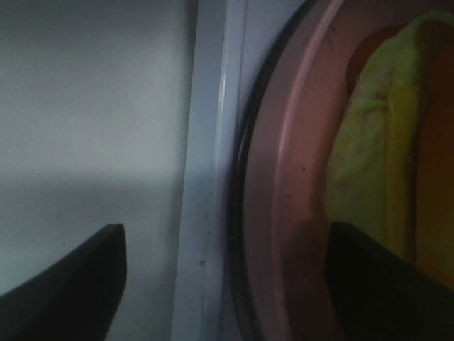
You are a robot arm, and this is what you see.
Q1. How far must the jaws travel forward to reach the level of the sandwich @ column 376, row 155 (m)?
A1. 0.023 m

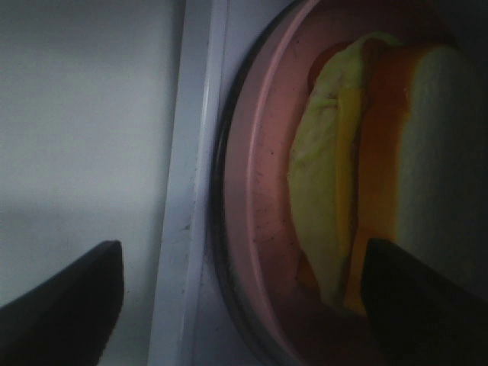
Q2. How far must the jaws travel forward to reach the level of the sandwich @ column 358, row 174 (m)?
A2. 0.072 m

